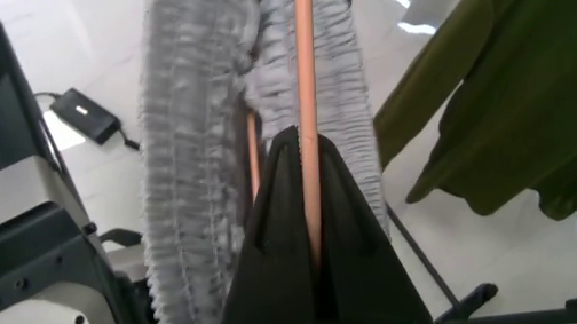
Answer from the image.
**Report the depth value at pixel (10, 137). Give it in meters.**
about 0.328m

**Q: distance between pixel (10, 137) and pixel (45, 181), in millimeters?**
about 61mm

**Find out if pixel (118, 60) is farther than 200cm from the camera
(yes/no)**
no

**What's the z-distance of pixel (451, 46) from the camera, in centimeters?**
about 49.3cm

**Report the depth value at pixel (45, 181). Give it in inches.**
about 12.4in

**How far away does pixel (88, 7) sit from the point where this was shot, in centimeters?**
about 134.1cm

